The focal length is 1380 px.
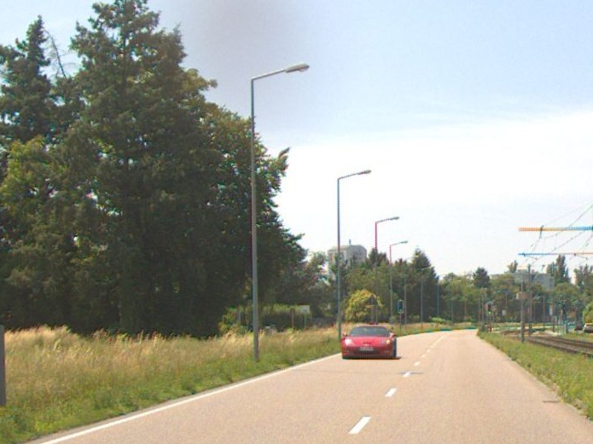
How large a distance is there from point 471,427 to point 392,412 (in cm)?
349

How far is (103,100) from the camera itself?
81.0 m

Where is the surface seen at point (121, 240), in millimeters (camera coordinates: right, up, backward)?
(-9929, -1081, -81409)

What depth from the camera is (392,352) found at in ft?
169

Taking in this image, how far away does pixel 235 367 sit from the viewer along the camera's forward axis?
119ft

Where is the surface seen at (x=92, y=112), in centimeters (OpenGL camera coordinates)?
(-1157, 589, -8206)

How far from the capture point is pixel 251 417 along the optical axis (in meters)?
21.9

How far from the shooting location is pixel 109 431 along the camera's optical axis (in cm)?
1931

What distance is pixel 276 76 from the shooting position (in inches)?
1649

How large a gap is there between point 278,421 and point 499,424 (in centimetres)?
335

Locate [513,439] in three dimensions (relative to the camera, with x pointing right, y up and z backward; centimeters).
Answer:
(279, -269, -1760)

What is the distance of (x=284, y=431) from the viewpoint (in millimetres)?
19203

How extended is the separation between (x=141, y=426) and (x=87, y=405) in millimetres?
3176

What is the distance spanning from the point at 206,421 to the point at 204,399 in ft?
19.5

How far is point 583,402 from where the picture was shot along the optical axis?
2333cm

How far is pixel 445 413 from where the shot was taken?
2241 cm
